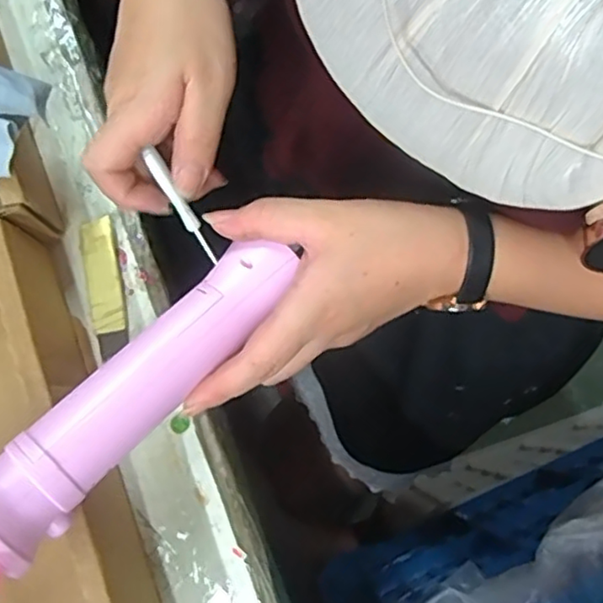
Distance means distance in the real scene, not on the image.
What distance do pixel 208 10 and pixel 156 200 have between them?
9.4cm

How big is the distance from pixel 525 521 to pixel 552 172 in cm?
42.5

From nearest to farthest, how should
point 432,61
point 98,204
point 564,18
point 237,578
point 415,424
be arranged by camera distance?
point 564,18 → point 432,61 → point 237,578 → point 98,204 → point 415,424

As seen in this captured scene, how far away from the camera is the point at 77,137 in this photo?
0.38 m

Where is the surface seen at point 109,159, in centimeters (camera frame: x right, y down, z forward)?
(-9.1, -6.7, 29.7)

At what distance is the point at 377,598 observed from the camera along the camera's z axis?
558 millimetres

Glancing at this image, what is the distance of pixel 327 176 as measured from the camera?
400 millimetres

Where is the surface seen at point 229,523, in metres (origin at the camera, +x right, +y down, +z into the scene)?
(-0.039, 0.119, 0.337)

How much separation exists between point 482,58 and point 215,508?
10.04 inches

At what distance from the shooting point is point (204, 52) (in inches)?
11.54

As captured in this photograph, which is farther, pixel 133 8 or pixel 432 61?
pixel 133 8

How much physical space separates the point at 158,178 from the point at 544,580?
309mm

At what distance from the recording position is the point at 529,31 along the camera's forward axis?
21.9 cm

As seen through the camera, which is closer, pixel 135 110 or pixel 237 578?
pixel 135 110

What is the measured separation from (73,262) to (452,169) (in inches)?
8.68

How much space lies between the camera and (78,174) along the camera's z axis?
14.91 inches

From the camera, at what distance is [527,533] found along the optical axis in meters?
0.55

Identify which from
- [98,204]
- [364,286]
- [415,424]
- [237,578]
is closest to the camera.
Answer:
[364,286]

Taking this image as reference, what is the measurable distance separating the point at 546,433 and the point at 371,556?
0.51 m

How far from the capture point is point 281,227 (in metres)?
0.30

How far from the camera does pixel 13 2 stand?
403mm

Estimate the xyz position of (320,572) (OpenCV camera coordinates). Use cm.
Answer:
(2.1, 29.9, 69.2)
